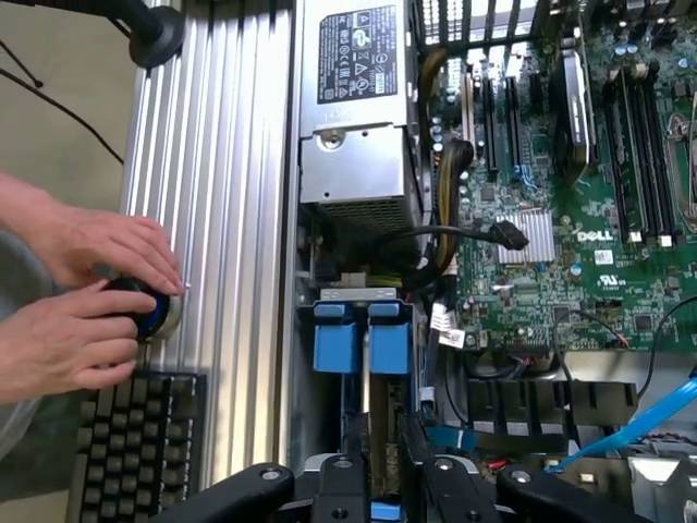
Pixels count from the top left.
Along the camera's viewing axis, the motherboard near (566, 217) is 36 centimetres out.
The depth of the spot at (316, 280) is 28 centimetres.
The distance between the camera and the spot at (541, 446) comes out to 20 centimetres.
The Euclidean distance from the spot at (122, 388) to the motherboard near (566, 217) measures 44 centimetres.
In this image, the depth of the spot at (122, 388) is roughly 41 centimetres.
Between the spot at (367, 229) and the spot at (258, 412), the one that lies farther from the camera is the spot at (258, 412).
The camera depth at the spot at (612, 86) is 36 centimetres.
